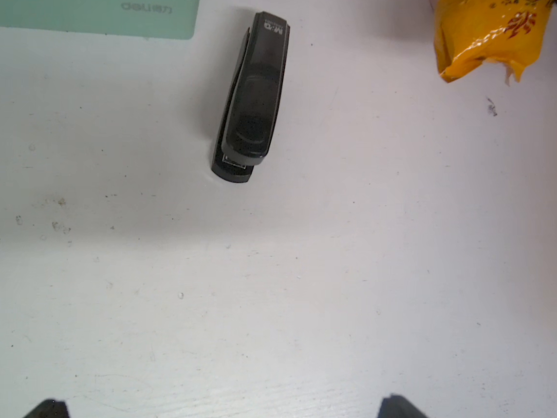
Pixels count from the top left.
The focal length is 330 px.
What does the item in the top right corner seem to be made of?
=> It looks like shiny, crinkled plastic or foil wrapping.
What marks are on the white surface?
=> It has small dark specks and smudges scattered over it.
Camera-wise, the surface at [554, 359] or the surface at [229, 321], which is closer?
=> the surface at [229, 321]
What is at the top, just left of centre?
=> A black stapler
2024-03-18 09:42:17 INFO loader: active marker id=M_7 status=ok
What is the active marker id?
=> M_7
